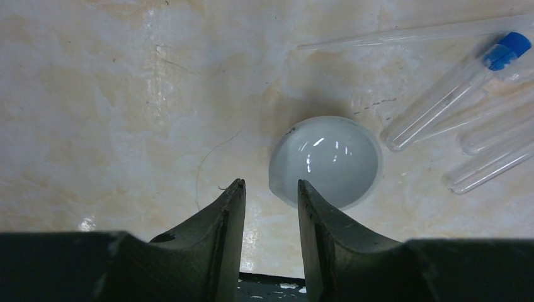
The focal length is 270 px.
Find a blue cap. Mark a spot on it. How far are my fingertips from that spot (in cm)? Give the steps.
Where the fingertips would meet: at (271, 186), depth ≈ 14.9 cm
Blue cap: at (514, 44), depth ≈ 13.6 cm
Forward = object depth - fingertip depth = 13.6 - 14.9 = -1.3 cm
Right of the fingertips ≈ 12.3 cm
Down from the fingertips ≈ -7.3 cm
Straight-line distance = √(forward² + right² + down²) = √((-1.3)² + 12.3² + (-7.3)²) = 14.4 cm
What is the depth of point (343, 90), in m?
0.158
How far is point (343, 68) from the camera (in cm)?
15.3
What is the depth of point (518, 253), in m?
0.033
